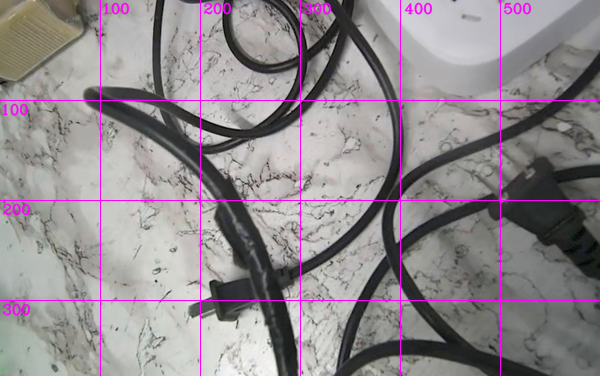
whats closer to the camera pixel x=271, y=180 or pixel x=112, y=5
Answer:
pixel x=271, y=180
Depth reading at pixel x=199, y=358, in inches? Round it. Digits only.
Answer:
8
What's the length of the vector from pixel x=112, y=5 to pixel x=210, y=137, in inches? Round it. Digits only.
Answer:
6
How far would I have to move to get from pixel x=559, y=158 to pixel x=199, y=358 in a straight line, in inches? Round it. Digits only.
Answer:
8
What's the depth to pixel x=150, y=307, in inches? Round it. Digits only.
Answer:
9
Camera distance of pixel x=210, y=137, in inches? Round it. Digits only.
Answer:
9
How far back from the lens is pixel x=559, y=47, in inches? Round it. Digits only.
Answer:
7
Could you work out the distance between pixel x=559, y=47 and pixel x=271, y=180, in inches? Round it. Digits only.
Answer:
6
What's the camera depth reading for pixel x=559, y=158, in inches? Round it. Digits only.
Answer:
6
